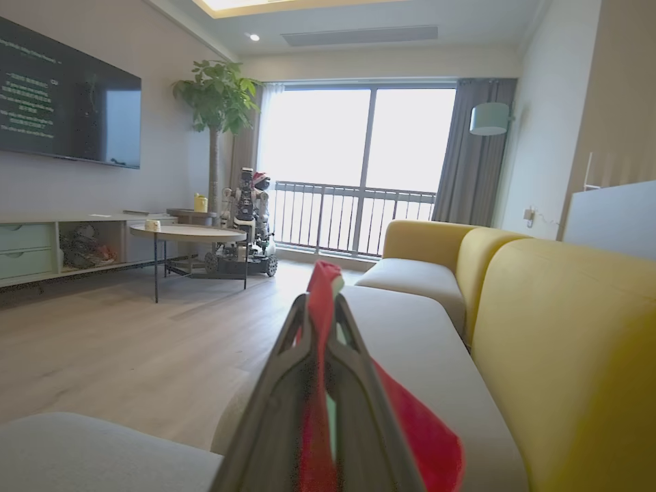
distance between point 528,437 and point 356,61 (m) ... 3.93
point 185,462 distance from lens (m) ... 0.42
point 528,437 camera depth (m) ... 0.64
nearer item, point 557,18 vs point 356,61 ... point 557,18
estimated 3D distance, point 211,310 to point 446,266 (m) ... 1.83
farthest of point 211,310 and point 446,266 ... point 446,266
